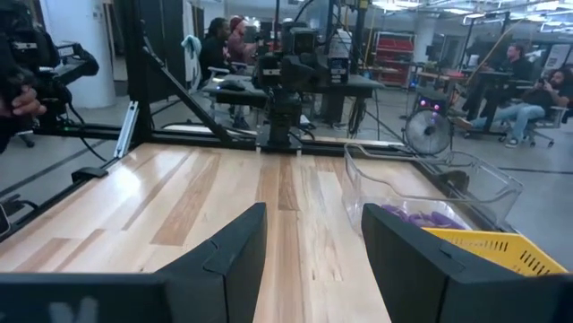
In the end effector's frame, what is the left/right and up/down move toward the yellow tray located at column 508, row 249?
right: 29.0 cm; down: 19.4 cm
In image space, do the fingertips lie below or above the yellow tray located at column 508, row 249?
above
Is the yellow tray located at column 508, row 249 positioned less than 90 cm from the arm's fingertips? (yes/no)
yes
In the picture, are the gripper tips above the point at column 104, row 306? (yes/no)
yes
